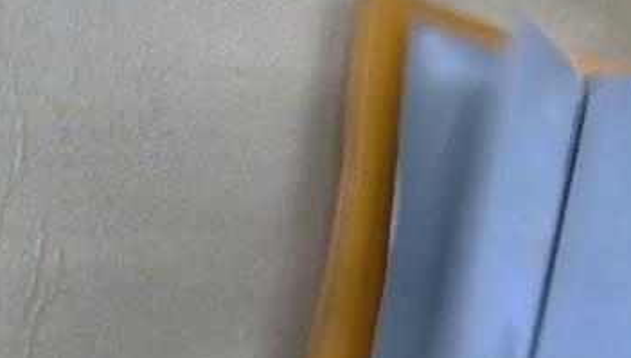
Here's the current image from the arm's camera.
In this picture, how far from the camera is the surface at [417, 283]? Measure in mm. Leave out the unit. Answer: 180
In this picture, how far from the camera is the surface at [239, 308]? Measure in mm. Leave out the unit. Answer: 182
How far into the scene is the surface at [15, 130], counting from the camera? Measure in mm. Leave out the unit. Answer: 164
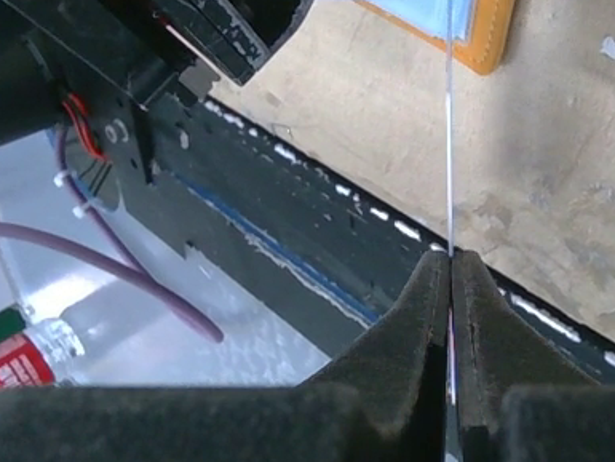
In this picture, how far from the camera is the surface at [39, 99]? Measure in mm. Leave out the unit. Answer: 439
In this picture, how far from the camera is the surface at [539, 138]? Measure in mm. Leave out the unit. Answer: 198
How far into the scene is the surface at [200, 53], counting from the camera? Measure in mm. Leave out the unit. Answer: 152
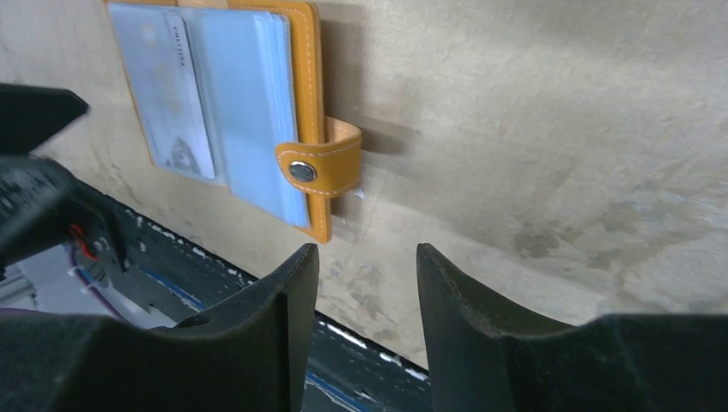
In this picture, how far from the camera is the surface at [204, 252]? Measure in mm. Leave out the unit. Answer: 283
In this picture, how far from the camera is the surface at [378, 160]? Measure in mm. Leave out the unit. Answer: 166
How far into the scene is the surface at [239, 36], counting from the camera? Measure in mm. Leave out the unit. Answer: 152
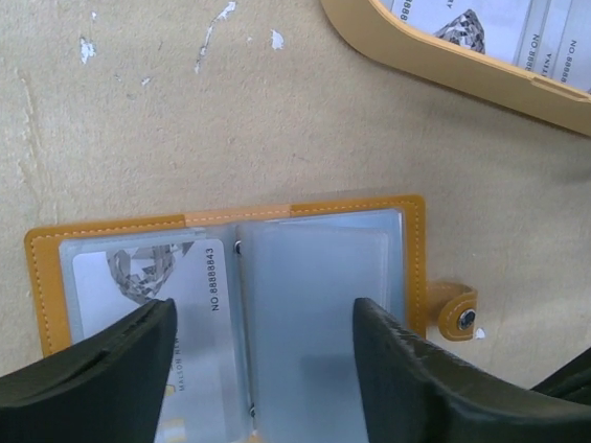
In this picture, how far from the camera is the surface at [234, 435]? Measure in mm. Leave out the unit. Answer: 182
In this picture, how far from the camera is the surface at [61, 162]? Measure in mm. Leave out the unit. Answer: 165
How far into the scene is the surface at [549, 248], counting from the camera? Measure in mm. Leave out the unit. Answer: 223
